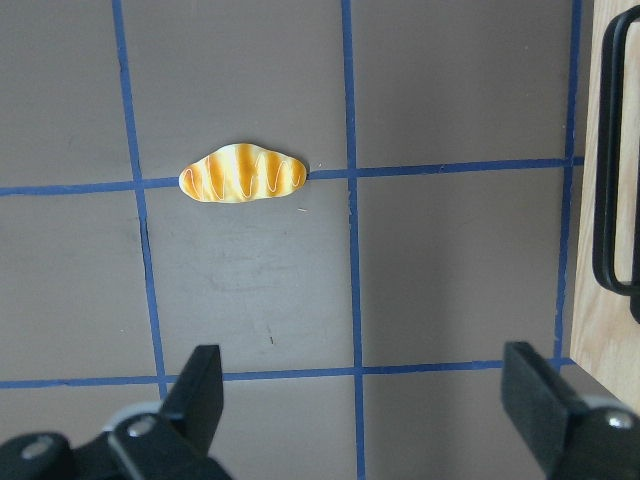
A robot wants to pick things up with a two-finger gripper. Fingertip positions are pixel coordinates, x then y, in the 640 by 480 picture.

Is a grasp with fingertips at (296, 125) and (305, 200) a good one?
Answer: No

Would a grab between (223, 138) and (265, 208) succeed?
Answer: Yes

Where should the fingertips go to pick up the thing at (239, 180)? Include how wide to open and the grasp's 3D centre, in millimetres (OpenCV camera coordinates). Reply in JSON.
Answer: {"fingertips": [[237, 134], [251, 209]], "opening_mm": 82, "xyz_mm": [-92, -73, 513]}

